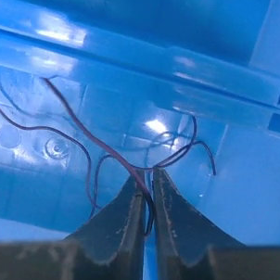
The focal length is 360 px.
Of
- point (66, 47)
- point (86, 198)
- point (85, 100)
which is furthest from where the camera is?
point (86, 198)

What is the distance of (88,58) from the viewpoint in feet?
0.415

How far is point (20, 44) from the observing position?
0.403ft

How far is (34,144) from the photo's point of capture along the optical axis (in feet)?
0.807

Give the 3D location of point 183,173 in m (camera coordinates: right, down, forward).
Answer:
(0.031, 0.024, 0.261)

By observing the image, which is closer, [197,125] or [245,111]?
[245,111]

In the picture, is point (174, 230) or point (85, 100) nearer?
point (174, 230)

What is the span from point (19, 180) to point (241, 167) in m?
0.150

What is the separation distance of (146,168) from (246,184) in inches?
2.62

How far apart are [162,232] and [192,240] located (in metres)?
0.010

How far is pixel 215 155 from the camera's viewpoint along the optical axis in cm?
25.7

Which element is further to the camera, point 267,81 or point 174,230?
point 267,81

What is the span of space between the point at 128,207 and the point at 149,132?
15.0 centimetres

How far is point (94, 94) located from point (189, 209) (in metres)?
0.154

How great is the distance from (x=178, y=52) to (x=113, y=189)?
0.152 m

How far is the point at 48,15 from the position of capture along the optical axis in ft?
0.396

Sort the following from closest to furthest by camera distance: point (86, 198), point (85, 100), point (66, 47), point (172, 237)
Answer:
point (172, 237), point (66, 47), point (85, 100), point (86, 198)

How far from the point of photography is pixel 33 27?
0.122 meters

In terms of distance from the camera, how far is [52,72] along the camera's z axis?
0.127 m

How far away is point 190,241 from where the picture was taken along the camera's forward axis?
7.7 centimetres

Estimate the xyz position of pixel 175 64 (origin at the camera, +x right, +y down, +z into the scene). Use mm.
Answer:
(13, -27, 130)

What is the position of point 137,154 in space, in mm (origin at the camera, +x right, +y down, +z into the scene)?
(-1, 10, 254)

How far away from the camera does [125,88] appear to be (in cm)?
13.1
